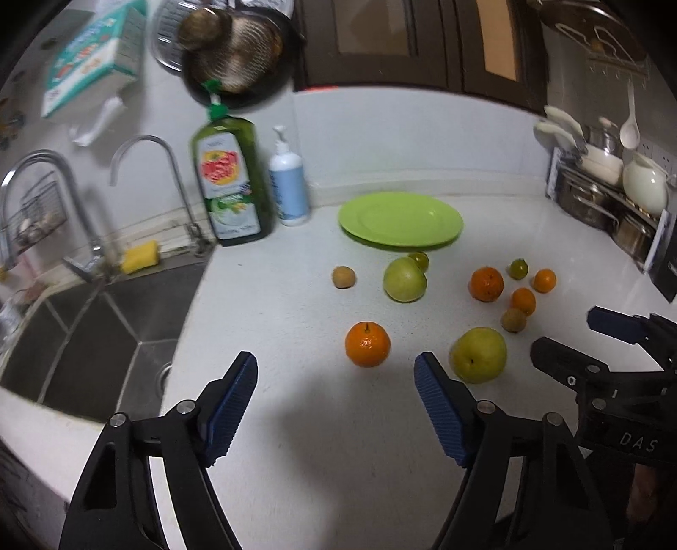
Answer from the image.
- The point at (445, 300) is it farther from camera than the point at (340, 78)? Return a boolean.
- False
- Which one is less deep in the scene, the point at (134, 417) or the point at (138, 370)?
- The point at (134, 417).
- How far into the scene is the point at (253, 181), counting from the camera? Use cm.
- 38.0 cm.
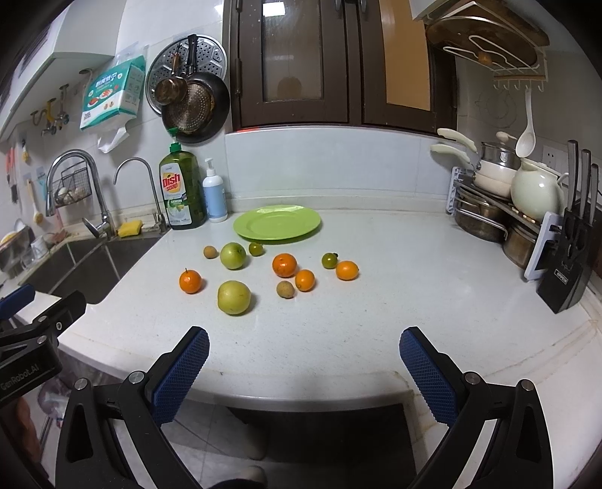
- The point at (355, 215) is it farther from camera than the point at (148, 330)? Return a boolean.
- True
- Which one is less deep in the scene, the point at (447, 87) or the point at (125, 280)?
- The point at (125, 280).
- How far into the scene is the point at (373, 222), counting from the camera? Use cm.
- 61.0 cm.
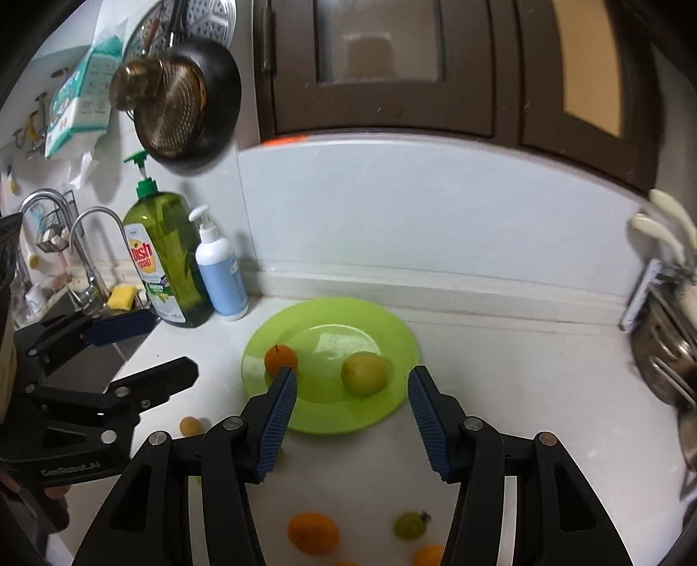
- The point at (362, 477) is it farther from camera than the point at (445, 286)? Return a boolean.
- False
- Which one is less deep in the scene, the point at (320, 280) or the point at (409, 496)?
- The point at (409, 496).
- How far into the scene is the point at (354, 289), counting from the camera? Use cm.
- 41.9 cm.
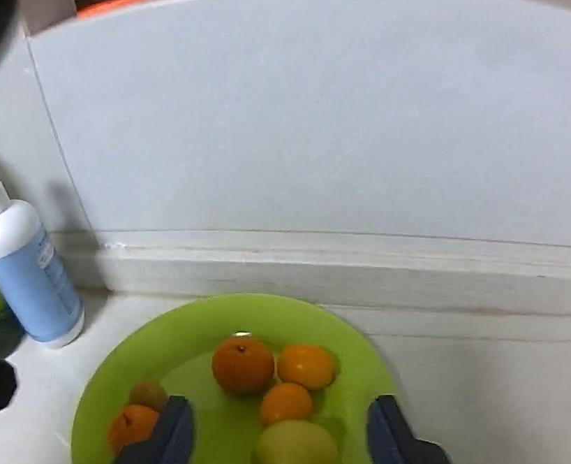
- The point at (456, 414) is it farther from camera than the point at (142, 249)? Return a boolean.
- False
- Which one is less deep in the scene, the point at (149, 316) or the point at (287, 121)?
- The point at (287, 121).
- How far into the scene is the point at (113, 303), counting from the camera? Use cm.
- 38.2 cm.
